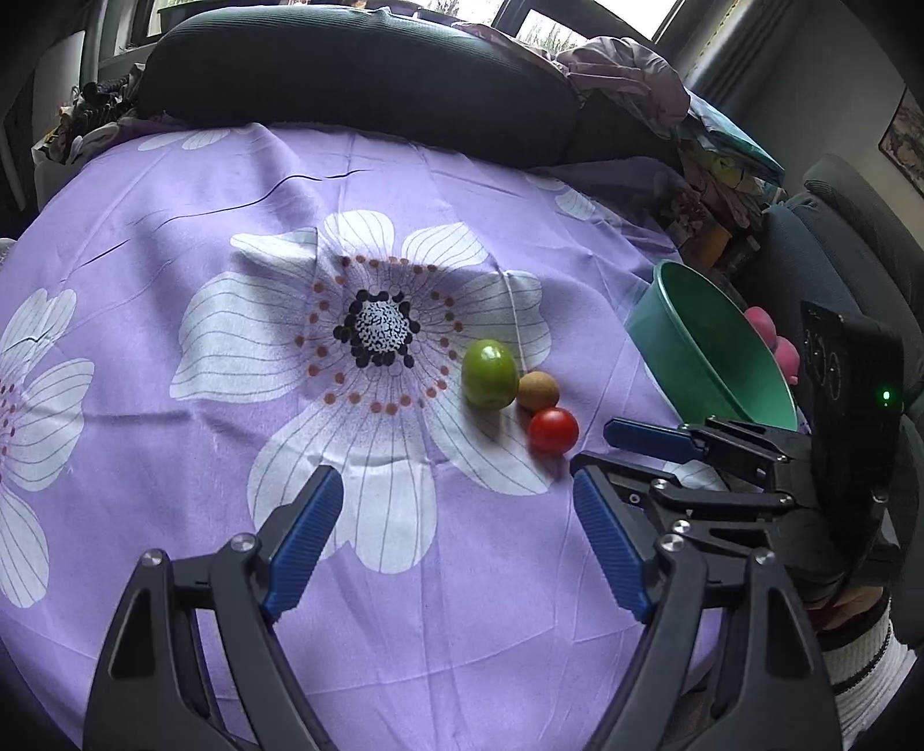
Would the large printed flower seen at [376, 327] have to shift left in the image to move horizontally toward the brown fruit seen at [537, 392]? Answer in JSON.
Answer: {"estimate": "no"}
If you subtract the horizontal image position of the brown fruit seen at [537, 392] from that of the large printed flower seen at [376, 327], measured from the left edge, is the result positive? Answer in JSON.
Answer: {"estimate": "no"}
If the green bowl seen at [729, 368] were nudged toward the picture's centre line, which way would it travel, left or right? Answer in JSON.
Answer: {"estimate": "left"}
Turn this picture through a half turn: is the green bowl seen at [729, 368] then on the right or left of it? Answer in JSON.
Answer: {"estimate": "left"}
